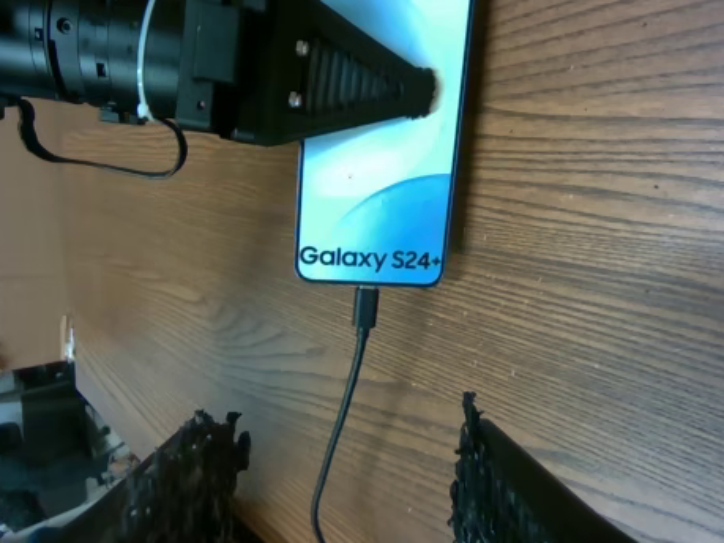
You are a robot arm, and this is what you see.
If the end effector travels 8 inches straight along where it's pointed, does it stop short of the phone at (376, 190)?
Nope.
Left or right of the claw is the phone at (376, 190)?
Looks like right.
